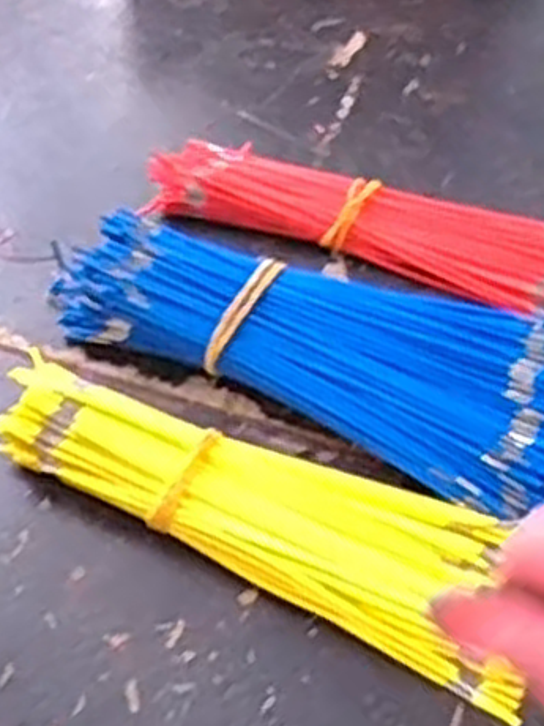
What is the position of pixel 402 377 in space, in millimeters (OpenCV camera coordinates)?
(57, 6, 490)

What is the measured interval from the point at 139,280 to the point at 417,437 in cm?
14.8

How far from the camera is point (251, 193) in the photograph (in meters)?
0.580

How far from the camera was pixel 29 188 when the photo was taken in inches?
24.10

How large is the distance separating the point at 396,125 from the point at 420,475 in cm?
24.6

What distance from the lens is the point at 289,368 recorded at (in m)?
0.497

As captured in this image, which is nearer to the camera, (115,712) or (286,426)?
(115,712)

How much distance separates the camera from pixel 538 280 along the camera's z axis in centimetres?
54.4

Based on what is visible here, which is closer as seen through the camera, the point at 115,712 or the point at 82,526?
the point at 115,712

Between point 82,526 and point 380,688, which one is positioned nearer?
point 380,688

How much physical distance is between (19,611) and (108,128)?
301mm

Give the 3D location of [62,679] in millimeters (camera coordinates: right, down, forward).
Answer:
(-80, 121, 434)

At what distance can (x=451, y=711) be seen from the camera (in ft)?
1.372

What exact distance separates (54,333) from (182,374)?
2.68 inches

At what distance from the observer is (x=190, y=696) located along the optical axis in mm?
427

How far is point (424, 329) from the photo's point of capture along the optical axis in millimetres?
502

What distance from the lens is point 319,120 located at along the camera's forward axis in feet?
2.115

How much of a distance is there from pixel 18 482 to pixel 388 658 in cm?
17.7

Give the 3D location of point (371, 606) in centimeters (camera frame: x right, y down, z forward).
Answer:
(3.8, 9.2, 43.1)

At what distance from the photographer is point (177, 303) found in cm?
51.3

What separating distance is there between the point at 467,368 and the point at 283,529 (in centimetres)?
11.0
